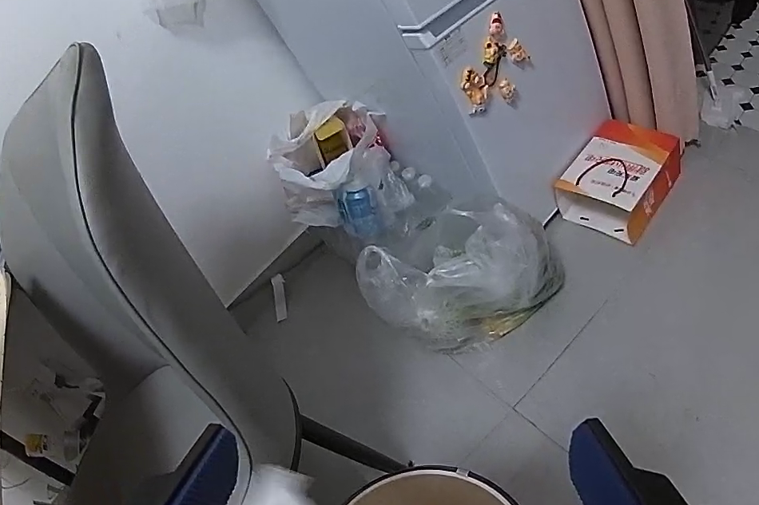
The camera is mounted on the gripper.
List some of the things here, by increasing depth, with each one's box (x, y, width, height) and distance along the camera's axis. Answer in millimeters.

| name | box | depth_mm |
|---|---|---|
| fridge magnet | [460, 67, 28, 48] | 802 |
| clear plastic bag | [356, 201, 208, 149] | 884 |
| cardboard box | [554, 120, 128, 124] | 963 |

